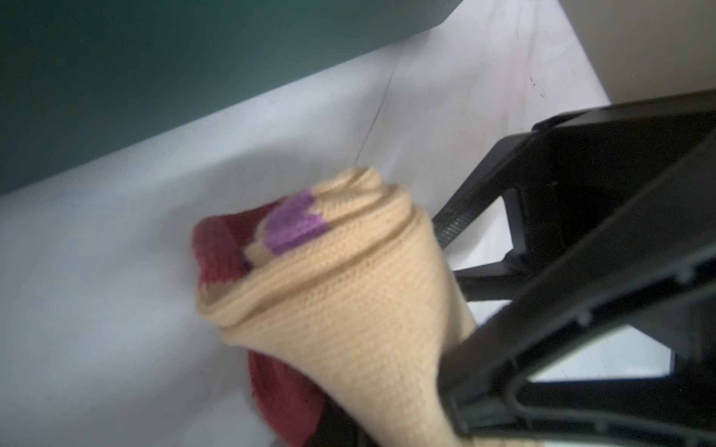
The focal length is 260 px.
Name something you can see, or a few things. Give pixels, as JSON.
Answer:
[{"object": "sock", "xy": [340, 310]}]

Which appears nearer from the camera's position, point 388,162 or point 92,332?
point 92,332

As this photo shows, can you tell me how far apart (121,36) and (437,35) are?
8.08 inches

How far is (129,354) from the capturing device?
72 mm

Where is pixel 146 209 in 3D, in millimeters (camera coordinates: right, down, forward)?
(-67, -4, 80)

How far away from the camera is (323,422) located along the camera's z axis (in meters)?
0.063

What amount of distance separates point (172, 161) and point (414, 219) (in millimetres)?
83

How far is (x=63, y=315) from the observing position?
67mm

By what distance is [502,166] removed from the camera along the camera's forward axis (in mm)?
97

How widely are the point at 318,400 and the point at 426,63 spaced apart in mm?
193

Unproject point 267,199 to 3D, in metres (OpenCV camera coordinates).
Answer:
(-0.035, -0.009, 0.099)

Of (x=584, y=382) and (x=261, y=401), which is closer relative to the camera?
(x=584, y=382)

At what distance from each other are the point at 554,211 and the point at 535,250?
16mm

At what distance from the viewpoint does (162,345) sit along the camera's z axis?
76 millimetres

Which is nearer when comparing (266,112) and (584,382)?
(584,382)

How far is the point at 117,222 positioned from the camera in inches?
2.99

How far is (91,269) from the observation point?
0.071m

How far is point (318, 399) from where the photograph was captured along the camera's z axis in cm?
8.0
